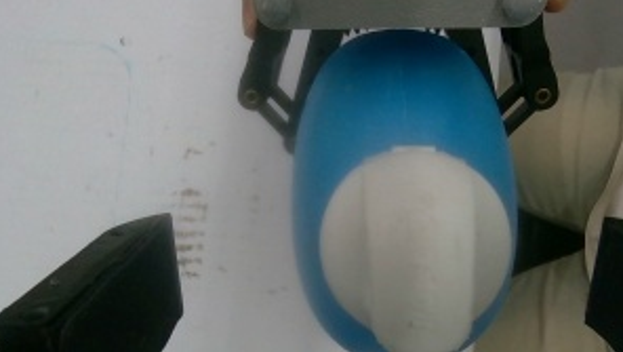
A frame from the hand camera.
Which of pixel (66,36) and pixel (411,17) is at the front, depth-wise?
pixel (411,17)
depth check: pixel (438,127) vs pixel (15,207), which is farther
pixel (15,207)
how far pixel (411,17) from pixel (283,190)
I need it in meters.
approximately 0.290m
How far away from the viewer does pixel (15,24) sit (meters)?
approximately 0.413m
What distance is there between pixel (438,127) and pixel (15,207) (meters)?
approximately 0.413m
